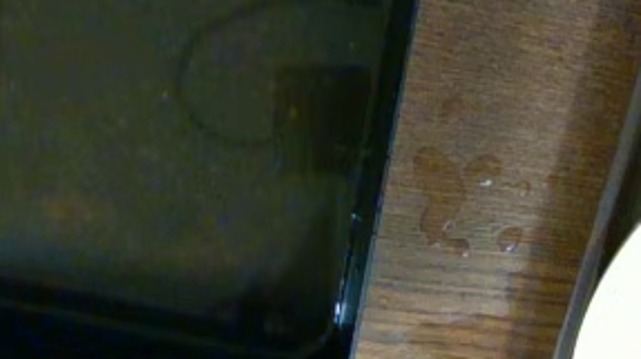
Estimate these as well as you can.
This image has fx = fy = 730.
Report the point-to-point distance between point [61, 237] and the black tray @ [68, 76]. I get 0.06 metres.
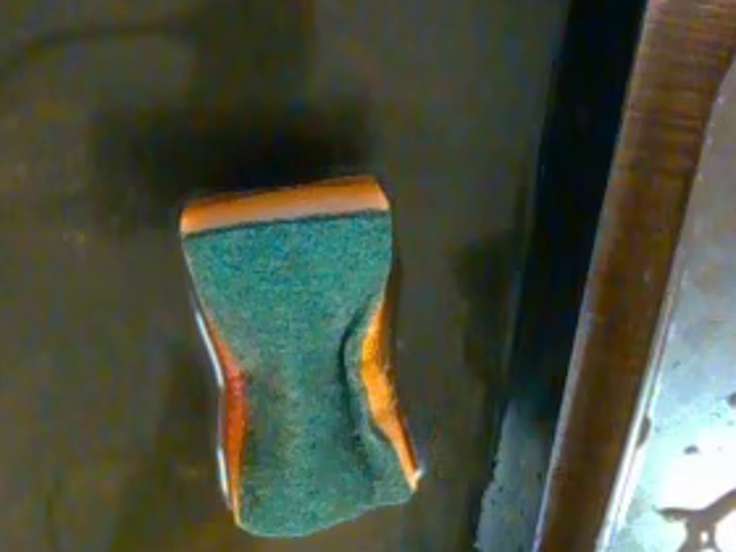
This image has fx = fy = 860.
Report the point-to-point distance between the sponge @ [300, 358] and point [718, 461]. I get 0.16 metres.
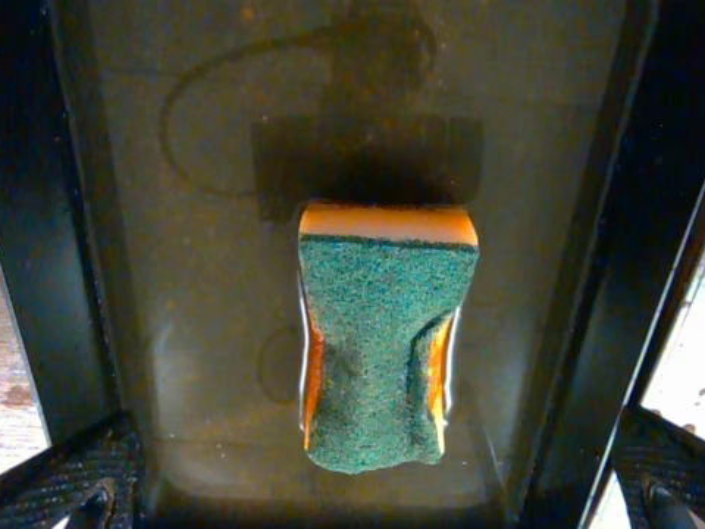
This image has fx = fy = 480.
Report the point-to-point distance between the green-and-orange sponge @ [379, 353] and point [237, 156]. I get 0.08 metres.
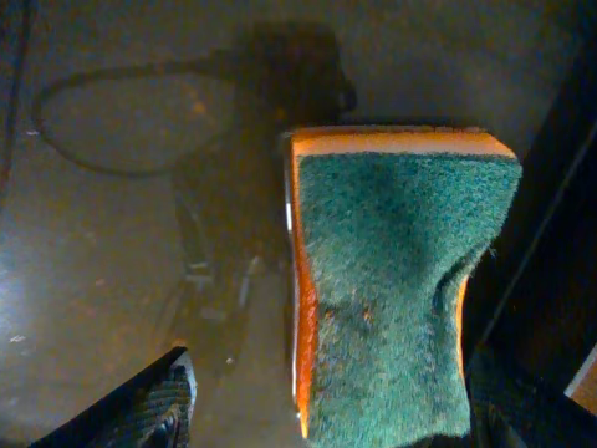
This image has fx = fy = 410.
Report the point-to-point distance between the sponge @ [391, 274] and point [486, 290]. I get 0.06 metres.
